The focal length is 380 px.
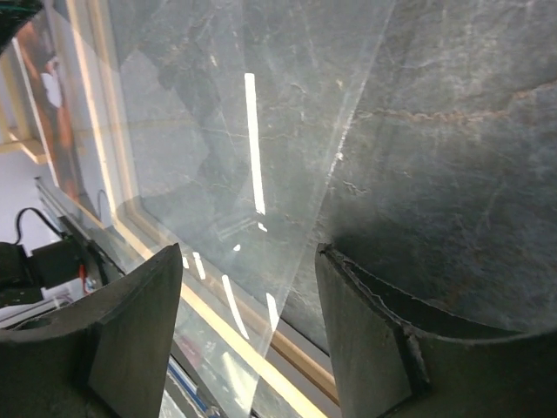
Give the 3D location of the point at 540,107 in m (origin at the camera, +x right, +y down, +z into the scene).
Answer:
(0.058, -0.022, 0.087)

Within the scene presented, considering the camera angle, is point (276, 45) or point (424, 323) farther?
point (276, 45)

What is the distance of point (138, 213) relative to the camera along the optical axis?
0.295m

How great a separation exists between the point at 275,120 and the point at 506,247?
0.091 meters

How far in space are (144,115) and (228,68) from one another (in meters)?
0.103

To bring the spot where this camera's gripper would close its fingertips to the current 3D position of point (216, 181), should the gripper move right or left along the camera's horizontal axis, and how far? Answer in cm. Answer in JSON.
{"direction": "left", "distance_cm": 2.2}

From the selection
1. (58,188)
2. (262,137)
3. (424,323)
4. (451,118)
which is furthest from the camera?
(58,188)

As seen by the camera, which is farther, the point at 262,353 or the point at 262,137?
the point at 262,353

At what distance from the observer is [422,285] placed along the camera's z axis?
0.406 ft

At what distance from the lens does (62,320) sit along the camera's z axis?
0.243ft

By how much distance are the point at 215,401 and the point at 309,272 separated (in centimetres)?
20.5

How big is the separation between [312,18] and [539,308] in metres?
0.106

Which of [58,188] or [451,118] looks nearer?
[451,118]

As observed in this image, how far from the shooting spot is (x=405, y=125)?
111 millimetres

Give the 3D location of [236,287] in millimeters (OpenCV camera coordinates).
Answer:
(-25, 46, 218)

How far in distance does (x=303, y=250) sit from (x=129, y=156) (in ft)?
0.595

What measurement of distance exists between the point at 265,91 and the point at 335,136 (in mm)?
38

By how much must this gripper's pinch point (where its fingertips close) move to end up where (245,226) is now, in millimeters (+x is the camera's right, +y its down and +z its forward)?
(-5, -8, 43)

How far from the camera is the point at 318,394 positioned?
16.1 centimetres

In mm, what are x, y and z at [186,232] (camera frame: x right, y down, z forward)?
(-62, 16, 247)

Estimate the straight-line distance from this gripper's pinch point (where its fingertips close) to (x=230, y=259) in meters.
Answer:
0.068

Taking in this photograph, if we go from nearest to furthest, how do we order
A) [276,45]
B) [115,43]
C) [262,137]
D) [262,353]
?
[276,45], [262,137], [262,353], [115,43]

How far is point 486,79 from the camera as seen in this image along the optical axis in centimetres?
9.3

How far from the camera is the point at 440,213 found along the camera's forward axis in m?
0.112

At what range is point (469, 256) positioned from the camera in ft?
0.358

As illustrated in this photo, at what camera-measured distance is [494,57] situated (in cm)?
9.0

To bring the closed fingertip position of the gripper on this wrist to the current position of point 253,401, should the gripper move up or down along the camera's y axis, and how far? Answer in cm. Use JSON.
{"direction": "down", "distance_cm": 10.9}
